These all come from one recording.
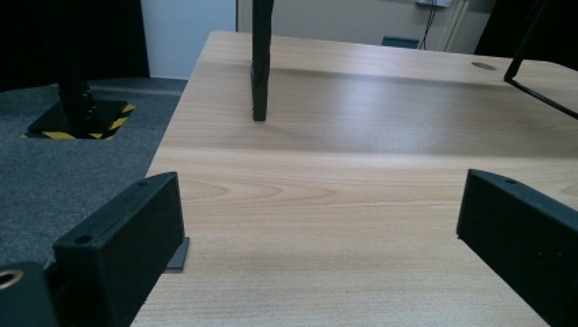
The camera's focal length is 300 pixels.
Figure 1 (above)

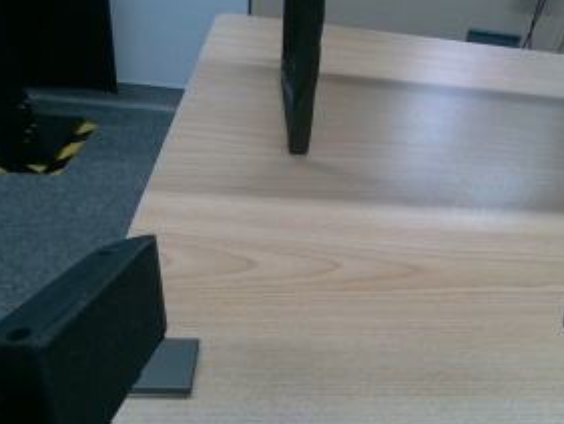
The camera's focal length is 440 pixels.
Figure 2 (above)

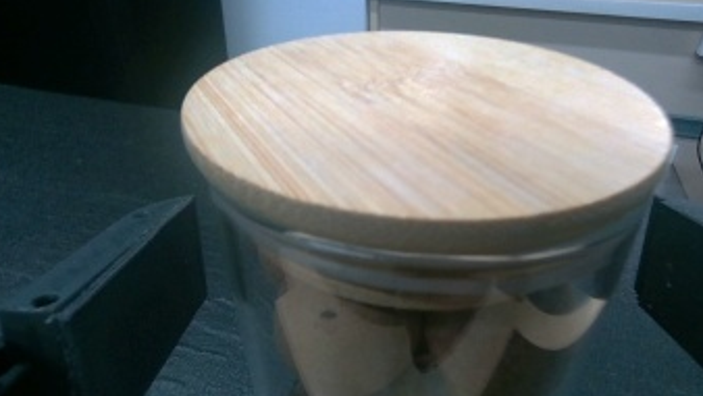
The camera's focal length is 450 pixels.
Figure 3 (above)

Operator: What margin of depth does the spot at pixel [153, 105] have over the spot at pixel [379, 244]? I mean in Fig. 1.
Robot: Approx. 146.9 centimetres.
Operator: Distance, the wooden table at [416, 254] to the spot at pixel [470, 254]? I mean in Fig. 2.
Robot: Approx. 3.1 centimetres.
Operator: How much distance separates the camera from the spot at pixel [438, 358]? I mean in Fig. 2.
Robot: Approx. 16.7 centimetres.
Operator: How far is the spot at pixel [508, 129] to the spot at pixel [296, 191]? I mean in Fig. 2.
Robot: Approx. 22.9 centimetres.
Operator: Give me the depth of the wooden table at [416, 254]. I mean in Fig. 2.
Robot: Approx. 21.8 centimetres.
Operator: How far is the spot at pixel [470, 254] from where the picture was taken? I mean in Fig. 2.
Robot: Approx. 22.2 centimetres.
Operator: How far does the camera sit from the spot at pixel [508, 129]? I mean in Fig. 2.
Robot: Approx. 36.8 centimetres.
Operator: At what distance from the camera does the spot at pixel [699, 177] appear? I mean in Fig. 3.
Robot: Approx. 132.3 centimetres.
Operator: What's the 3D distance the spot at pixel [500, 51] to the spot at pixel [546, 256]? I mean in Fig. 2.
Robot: Approx. 48.9 centimetres.
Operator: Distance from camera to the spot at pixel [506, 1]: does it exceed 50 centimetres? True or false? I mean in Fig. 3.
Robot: True.
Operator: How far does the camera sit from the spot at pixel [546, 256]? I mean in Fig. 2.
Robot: Approx. 22.6 centimetres.
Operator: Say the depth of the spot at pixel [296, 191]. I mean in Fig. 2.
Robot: Approx. 25.6 centimetres.
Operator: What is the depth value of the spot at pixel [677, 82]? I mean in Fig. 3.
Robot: Approx. 120.2 centimetres.
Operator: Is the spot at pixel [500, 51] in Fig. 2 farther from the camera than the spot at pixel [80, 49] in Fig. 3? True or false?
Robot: False.
